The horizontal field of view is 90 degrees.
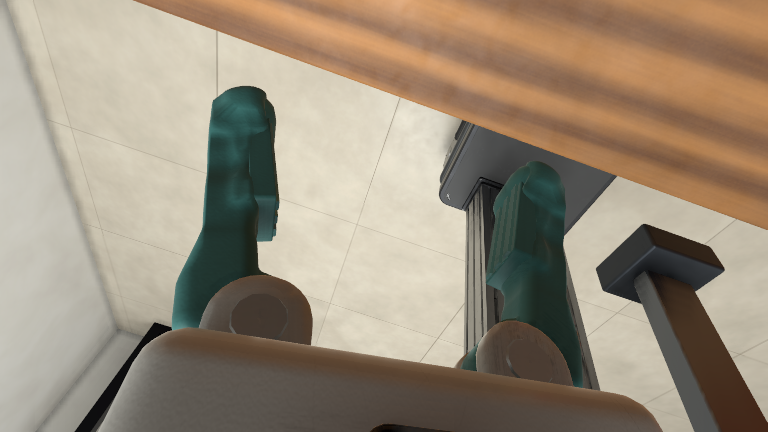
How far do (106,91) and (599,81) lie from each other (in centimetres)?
162.6

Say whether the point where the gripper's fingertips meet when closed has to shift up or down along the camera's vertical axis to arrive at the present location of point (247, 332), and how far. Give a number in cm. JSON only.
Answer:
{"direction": "down", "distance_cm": 3.8}

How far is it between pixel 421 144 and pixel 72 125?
138.6 cm

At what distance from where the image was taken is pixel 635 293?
47.2 centimetres

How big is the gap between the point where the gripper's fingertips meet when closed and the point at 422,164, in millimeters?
1263

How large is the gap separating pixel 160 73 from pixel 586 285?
5.935 ft

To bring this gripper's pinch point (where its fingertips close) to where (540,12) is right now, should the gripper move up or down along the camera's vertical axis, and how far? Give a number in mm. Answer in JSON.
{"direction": "up", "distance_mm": 157}

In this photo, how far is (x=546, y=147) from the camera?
0.413 m

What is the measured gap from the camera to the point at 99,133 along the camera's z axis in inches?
60.31

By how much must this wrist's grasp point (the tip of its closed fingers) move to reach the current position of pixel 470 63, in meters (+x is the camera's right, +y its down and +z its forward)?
(0.080, -0.127, 0.250)

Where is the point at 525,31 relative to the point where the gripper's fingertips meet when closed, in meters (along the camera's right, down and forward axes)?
(0.123, -0.146, 0.224)

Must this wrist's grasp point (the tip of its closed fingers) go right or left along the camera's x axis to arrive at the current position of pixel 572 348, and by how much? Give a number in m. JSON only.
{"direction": "right", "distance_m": 0.036}

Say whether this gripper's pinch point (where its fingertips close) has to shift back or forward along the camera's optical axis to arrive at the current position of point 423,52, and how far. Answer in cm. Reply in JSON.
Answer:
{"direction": "forward", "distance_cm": 25.0}

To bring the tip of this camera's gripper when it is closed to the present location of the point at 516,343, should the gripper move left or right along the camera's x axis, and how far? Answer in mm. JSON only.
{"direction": "right", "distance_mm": 22}

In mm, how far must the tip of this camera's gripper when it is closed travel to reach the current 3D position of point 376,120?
1205

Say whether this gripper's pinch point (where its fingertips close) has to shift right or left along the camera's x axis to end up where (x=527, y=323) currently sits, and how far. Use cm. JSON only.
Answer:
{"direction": "right", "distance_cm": 2.7}

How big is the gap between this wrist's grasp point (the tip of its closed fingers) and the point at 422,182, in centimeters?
130.7

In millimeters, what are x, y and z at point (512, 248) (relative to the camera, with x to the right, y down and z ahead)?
(32, 8, 96)

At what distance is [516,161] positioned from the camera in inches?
40.26

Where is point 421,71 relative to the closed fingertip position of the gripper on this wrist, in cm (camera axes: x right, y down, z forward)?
(3.4, -12.4, 26.2)
